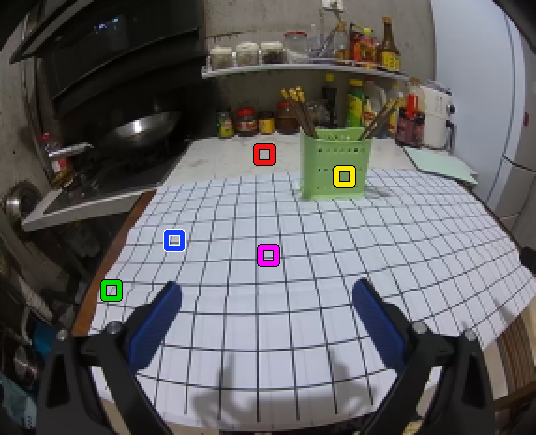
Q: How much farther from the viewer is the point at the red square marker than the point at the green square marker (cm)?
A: I'd say 38.0 cm.
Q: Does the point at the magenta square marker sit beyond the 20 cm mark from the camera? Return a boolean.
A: true
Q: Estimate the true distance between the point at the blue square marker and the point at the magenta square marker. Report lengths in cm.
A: ~17.4 cm
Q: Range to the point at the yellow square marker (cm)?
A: Somewhere near 39.5 cm.
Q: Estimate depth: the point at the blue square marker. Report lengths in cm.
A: Maybe 35.4 cm.
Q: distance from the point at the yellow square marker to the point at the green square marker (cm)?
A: My estimate is 46.9 cm.
